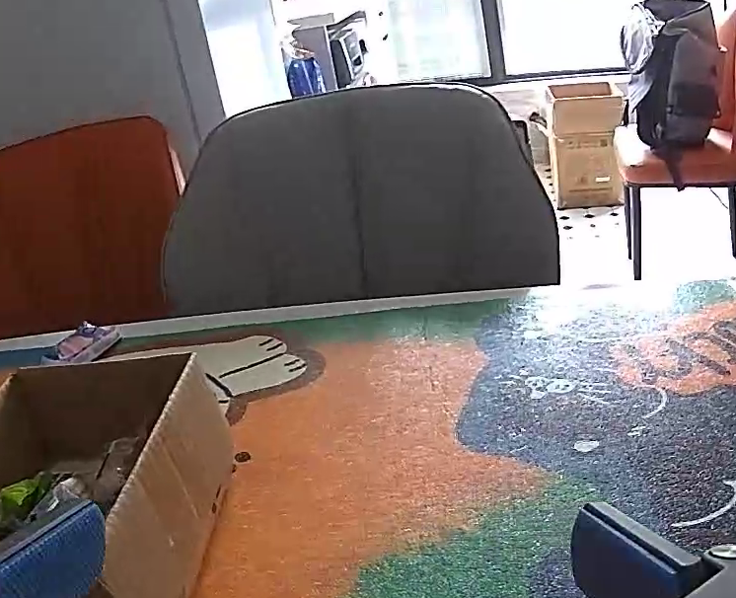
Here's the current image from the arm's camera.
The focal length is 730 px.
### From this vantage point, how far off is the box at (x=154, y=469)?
381 millimeters.

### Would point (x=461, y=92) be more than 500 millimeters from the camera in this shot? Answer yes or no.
Yes.

